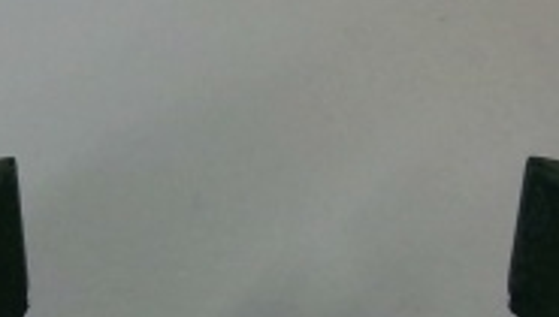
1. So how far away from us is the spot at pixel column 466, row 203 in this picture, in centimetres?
Looks like 16.5 centimetres.
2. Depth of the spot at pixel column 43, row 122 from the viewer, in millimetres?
The depth is 180 millimetres.
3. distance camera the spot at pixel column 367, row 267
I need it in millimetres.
156 millimetres or so.
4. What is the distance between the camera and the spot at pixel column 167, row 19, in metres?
It's about 0.200 metres away.
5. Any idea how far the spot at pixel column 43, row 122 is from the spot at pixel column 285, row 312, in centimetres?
Around 8.7 centimetres.
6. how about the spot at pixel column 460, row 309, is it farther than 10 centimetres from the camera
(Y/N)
Y
